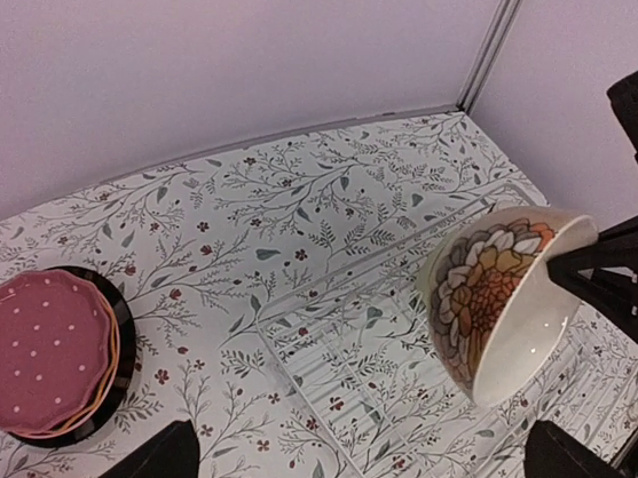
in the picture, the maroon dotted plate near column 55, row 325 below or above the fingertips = above
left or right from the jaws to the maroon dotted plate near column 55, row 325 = left
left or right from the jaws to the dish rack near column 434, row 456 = right
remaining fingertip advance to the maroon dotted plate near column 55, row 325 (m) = 0.201
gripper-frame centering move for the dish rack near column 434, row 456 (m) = right: 0.082 / down: 0.292
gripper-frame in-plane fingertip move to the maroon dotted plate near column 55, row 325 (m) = left: 0.335 / down: 0.130
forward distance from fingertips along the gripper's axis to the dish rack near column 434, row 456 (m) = 0.194
